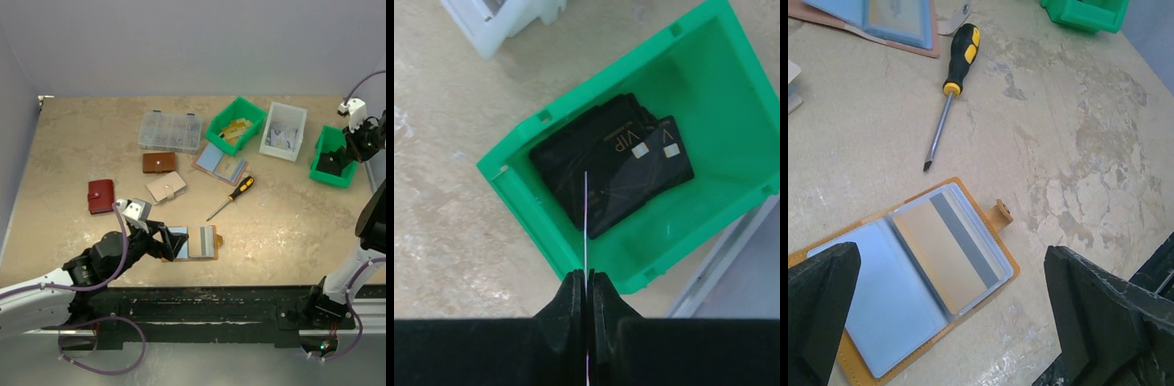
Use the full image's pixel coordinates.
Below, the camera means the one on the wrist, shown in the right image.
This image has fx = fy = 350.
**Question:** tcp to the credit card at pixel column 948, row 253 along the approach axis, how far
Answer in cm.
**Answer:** 6.4 cm

